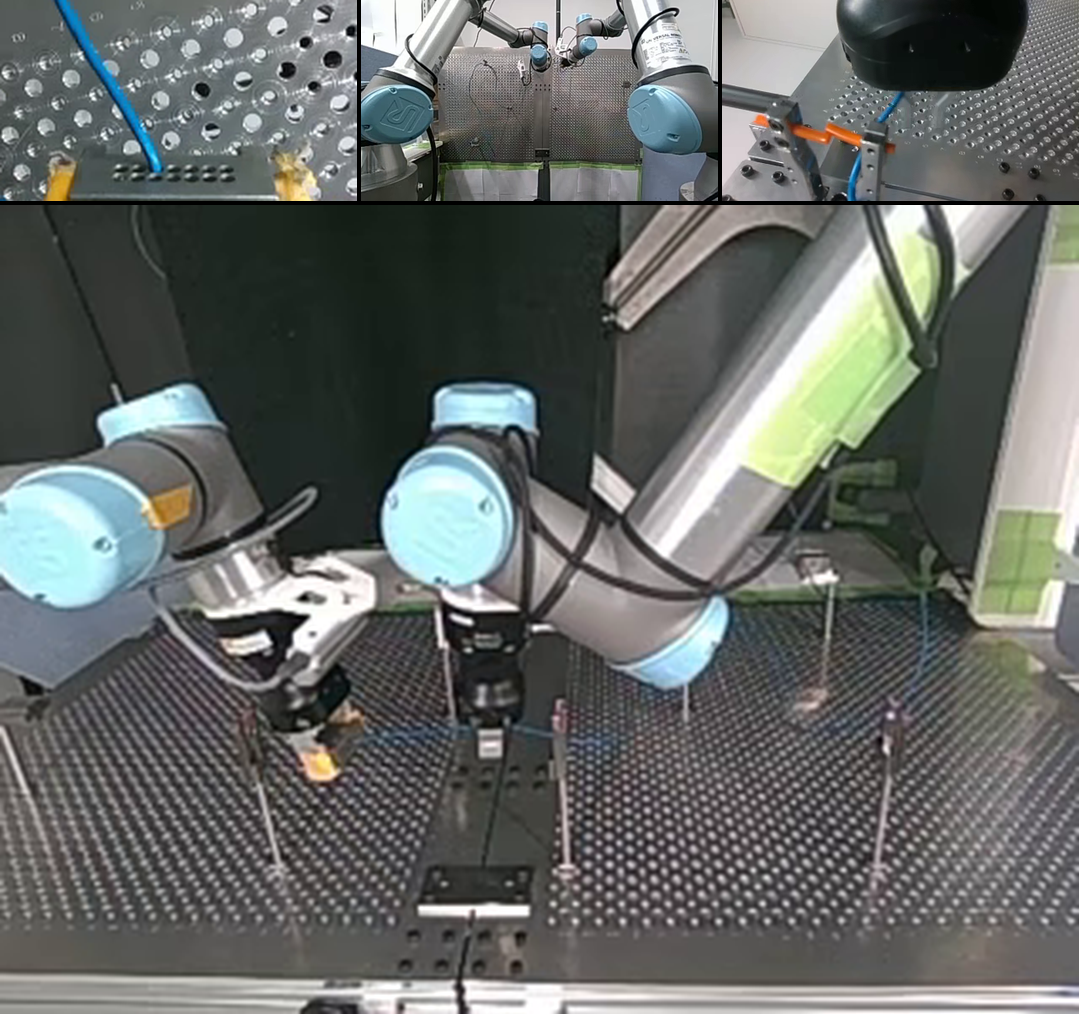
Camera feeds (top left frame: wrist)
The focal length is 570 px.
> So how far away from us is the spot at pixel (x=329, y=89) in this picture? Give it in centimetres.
Depth: 27.5 cm.
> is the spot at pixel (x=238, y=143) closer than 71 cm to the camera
Yes.
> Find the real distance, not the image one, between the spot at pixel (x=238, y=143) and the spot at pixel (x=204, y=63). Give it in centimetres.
My estimate is 4.3 cm.
